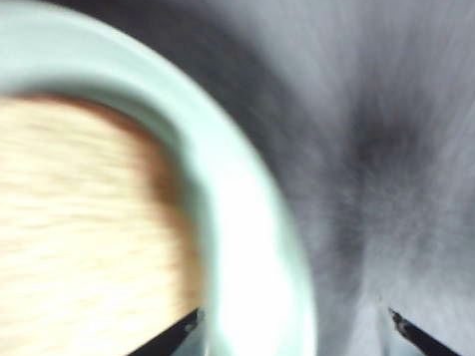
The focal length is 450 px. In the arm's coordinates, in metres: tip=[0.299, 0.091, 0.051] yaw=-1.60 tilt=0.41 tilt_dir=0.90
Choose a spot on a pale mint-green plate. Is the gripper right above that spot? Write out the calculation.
Pale mint-green plate: pixel (31, 47)
Spot straight below the gripper: (312, 303)
Error right in the picture ~ -0.103 m
Error up in the picture ~ 0.087 m
Picture right, in the arm's axes = (cos(yaw), sin(yaw)) = (cos(-1.60), sin(-1.60)) = (-0.029, -1.000)
Picture up, in the arm's axes = (-sin(yaw), cos(yaw)) = (1.000, -0.029)
Move = error right * picture right + error up * picture up = -0.103 * (-0.029, -1.000) + 0.087 * (1.000, -0.029) = (0.090, 0.100) m
Target = tip + move = (0.299, 0.091) + (0.090, 0.100) = (0.389, 0.191) m
Length of the move = sqrt(0.090**2 + 0.100**2) = 0.135 m
Lined up (within 0.02 m)? 0.135 >= 0.02, so no
